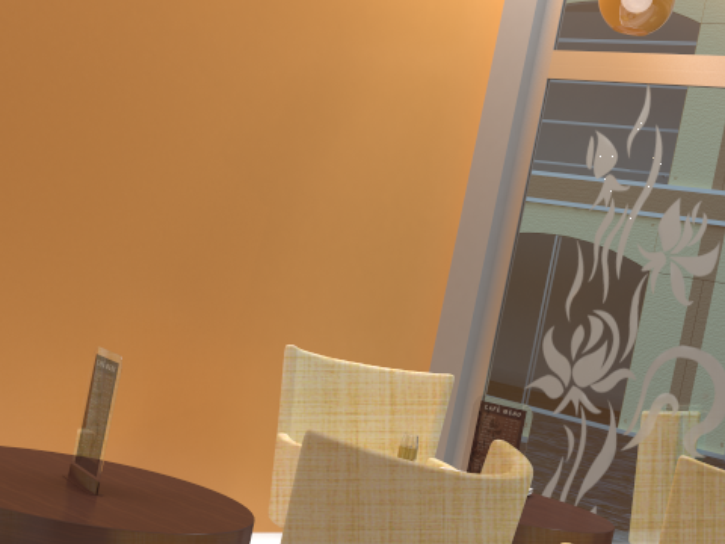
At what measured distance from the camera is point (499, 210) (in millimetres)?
6768

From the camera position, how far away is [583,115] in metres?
6.58

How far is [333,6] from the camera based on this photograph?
19.6 feet

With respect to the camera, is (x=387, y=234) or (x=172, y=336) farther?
(x=387, y=234)

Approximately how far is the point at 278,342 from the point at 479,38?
1930mm

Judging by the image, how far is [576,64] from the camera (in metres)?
6.64

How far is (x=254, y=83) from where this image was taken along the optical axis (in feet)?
18.6

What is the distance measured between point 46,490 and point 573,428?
12.2 ft

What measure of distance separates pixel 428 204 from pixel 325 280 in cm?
78

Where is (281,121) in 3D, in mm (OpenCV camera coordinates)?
(-353, -653, 5836)

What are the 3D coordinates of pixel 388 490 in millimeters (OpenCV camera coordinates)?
(47, 393, 2409)

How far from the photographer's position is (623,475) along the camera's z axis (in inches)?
243

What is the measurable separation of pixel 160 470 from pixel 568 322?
2.12m

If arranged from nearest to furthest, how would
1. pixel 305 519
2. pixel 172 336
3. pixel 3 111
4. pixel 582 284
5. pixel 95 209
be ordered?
pixel 305 519 → pixel 3 111 → pixel 95 209 → pixel 172 336 → pixel 582 284

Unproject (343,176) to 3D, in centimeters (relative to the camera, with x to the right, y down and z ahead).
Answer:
(-9, -44, 617)

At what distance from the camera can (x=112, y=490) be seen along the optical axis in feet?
10.7

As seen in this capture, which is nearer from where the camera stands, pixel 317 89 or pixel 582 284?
pixel 317 89

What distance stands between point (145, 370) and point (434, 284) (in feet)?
6.09

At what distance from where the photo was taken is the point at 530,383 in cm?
656

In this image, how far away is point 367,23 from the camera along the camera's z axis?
6.15 m

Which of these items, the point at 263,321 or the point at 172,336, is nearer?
the point at 172,336

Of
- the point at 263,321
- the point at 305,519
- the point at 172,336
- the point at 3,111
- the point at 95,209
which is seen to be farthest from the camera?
the point at 263,321

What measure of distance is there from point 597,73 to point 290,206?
5.61ft
